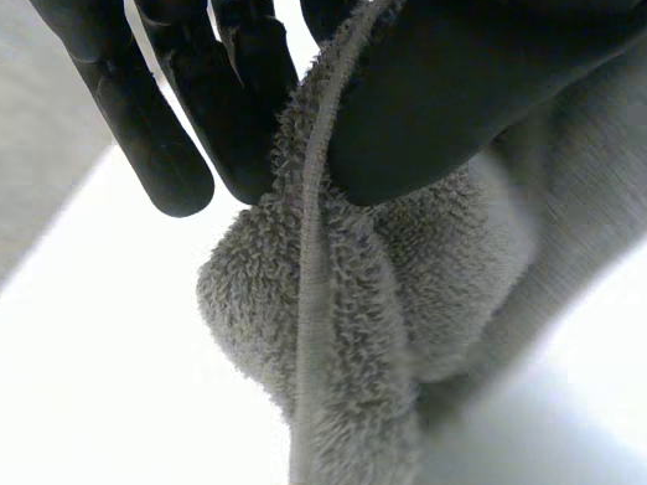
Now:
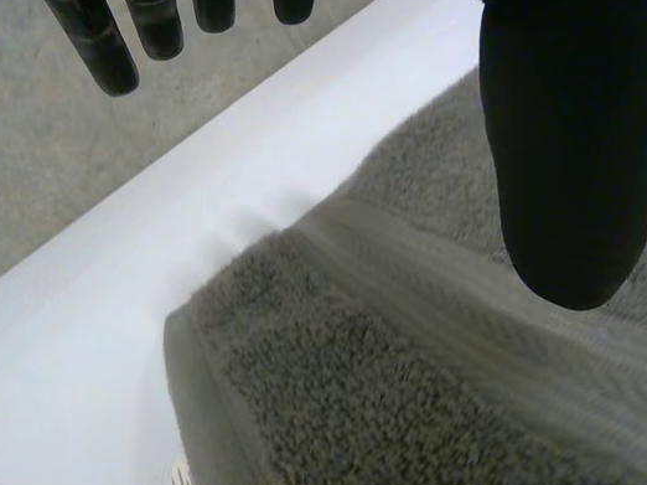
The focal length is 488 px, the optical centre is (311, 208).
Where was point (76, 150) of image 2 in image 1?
out of view
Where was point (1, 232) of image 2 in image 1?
out of view
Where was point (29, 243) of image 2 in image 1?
out of view
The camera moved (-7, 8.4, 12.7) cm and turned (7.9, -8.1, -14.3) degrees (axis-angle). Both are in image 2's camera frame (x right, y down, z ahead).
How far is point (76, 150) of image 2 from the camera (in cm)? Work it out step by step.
Same point in image 1: out of view, so can't triangulate
Estimated depth ≈ 50.3 cm
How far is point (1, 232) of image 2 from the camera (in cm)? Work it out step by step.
Same point in image 1: out of view, so can't triangulate
Estimated depth ≈ 48.8 cm
